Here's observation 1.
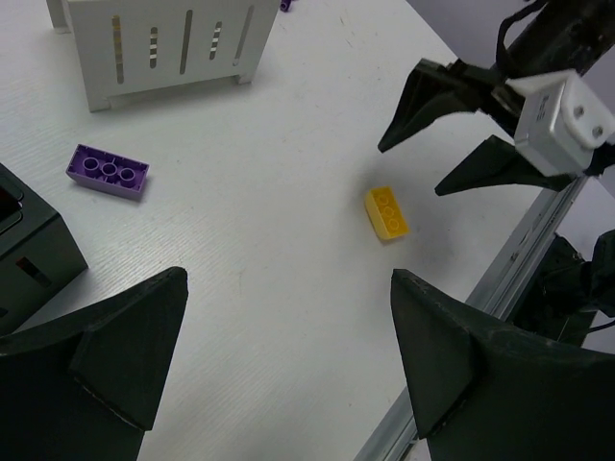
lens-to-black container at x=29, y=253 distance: 22.4 centimetres.
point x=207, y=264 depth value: 37.3 centimetres.
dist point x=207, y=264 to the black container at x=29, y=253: 16.6 centimetres.
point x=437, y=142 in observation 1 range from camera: 55.3 centimetres.
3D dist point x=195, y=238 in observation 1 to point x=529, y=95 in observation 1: 30.2 centimetres.
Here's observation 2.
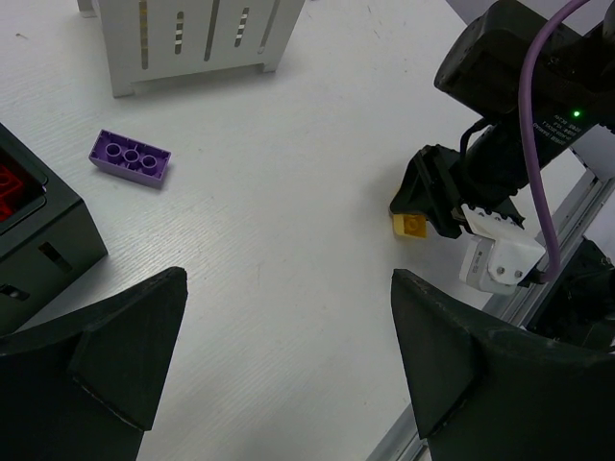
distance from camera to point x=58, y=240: 23.1 centimetres.
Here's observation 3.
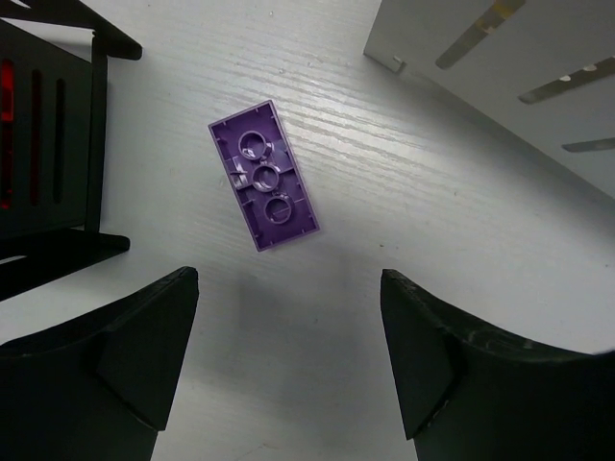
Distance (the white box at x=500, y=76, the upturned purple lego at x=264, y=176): 10.4 centimetres.
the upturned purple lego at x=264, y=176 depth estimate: 18.0 centimetres.
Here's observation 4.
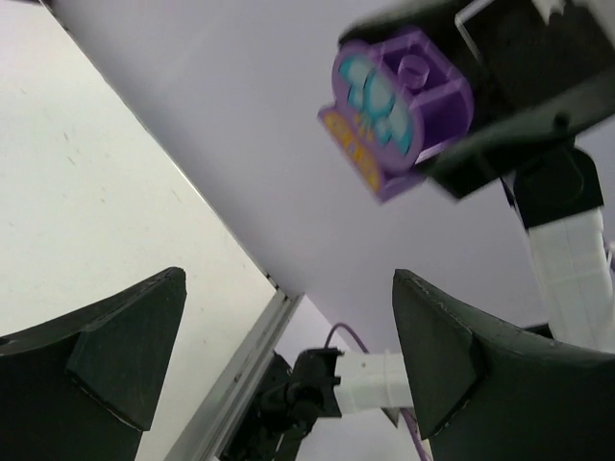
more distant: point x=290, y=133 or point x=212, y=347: Point x=290, y=133.
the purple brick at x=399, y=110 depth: 15.8 centimetres.
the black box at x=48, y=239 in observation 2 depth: 22.0 centimetres.
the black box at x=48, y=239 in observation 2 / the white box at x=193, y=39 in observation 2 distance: 23.1 centimetres.
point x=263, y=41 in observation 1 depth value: 40.8 centimetres.
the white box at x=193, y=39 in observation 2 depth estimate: 34.9 centimetres.
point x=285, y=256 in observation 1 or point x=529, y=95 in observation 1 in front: Point x=529, y=95 in observation 1.
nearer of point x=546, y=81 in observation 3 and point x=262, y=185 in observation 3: Point x=546, y=81 in observation 3.
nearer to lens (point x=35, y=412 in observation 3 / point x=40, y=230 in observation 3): Point x=35, y=412 in observation 3.
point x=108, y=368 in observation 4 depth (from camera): 9.3 centimetres.
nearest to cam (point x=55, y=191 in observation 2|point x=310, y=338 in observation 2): Point x=55, y=191 in observation 2.
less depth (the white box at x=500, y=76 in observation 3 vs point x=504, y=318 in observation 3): The white box at x=500, y=76 in observation 3.
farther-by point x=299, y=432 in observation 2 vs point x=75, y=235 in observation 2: 9.8 centimetres.
